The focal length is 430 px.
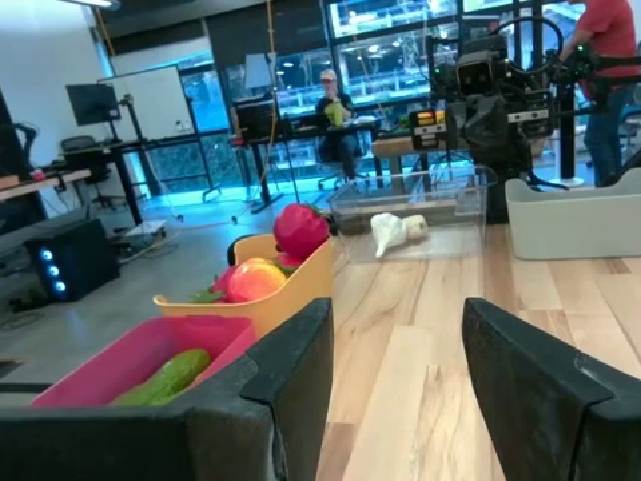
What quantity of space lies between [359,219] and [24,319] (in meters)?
3.462

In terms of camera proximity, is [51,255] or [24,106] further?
[24,106]

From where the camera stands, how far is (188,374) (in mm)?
387

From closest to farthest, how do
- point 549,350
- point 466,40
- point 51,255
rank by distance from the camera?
1. point 549,350
2. point 466,40
3. point 51,255

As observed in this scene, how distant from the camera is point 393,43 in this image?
12.412 ft

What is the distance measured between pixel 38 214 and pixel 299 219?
13.543 ft

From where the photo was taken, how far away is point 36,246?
11.255 feet

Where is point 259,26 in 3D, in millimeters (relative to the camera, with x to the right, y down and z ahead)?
(-562, -2013, 4131)

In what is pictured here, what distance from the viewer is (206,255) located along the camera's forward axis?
389.7 centimetres

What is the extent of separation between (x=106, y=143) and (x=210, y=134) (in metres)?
0.980

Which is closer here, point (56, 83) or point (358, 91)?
point (358, 91)

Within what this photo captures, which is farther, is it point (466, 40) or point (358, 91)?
point (358, 91)

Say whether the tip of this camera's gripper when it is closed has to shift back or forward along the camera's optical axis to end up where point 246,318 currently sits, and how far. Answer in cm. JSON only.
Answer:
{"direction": "forward", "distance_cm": 29.7}

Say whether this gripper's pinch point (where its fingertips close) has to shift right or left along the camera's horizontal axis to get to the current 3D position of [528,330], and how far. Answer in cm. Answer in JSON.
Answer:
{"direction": "right", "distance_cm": 2.1}

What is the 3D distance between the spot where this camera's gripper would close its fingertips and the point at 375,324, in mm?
381

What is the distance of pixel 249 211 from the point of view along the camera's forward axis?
181.46 inches

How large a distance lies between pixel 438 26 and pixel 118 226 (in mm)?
3711

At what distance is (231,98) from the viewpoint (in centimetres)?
439.4

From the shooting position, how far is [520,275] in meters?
0.516

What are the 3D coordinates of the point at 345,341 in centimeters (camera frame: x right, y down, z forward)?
(2.7, 10.8, 46.0)

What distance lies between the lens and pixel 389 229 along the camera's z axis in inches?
26.37

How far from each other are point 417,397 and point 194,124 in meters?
4.425

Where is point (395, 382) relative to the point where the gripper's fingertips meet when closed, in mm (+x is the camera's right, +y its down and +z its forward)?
(47, 106, 268)

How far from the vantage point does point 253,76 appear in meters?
4.086

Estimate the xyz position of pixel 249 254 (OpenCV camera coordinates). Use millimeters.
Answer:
(-97, 20, 607)

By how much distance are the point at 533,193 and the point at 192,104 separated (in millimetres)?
4396

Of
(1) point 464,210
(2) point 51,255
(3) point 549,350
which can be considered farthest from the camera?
(2) point 51,255
